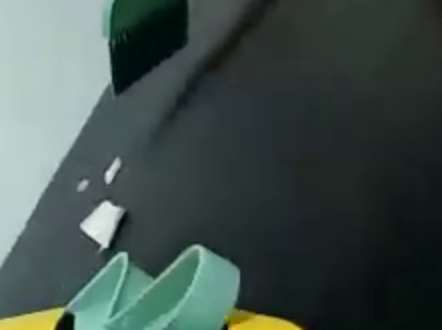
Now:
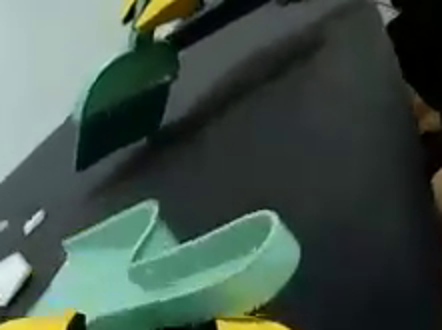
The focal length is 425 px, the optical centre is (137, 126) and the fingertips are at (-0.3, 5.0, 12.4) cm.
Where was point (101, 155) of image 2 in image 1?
[138, 76]
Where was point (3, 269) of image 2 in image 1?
[96, 217]
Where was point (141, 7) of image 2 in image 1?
out of view
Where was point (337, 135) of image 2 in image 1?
[368, 16]
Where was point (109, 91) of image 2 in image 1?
[131, 7]
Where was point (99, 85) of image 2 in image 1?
[119, 2]
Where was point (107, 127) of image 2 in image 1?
[135, 44]
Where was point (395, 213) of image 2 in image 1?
out of view
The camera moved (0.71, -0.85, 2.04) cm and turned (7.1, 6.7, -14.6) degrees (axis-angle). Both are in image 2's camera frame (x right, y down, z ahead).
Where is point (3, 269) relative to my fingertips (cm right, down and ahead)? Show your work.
Same point in image 1: (96, 217)
Lens distortion: too large to triangulate
Depth: about 31.3 cm
Right of the camera: about -10.7 cm
Down from the camera: about 11.4 cm
From the fingertips = (right, down, depth) - fingertips = (-10.7, 11.4, 31.3) - (-0.3, 5.0, 12.4) = (-10.4, 6.4, 18.9) cm
Between the fingers? no
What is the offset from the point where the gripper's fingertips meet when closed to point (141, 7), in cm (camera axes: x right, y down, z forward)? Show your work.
Same point in image 1: out of view, so can't triangulate
Depth: about 31.2 cm
Right of the camera: about 0.3 cm
Down from the camera: about -9.0 cm
From the fingertips = (right, down, depth) - fingertips = (0.3, -9.0, 31.2) - (-0.3, 5.0, 12.4) = (0.6, -14.0, 18.8) cm
Between the fingers? no
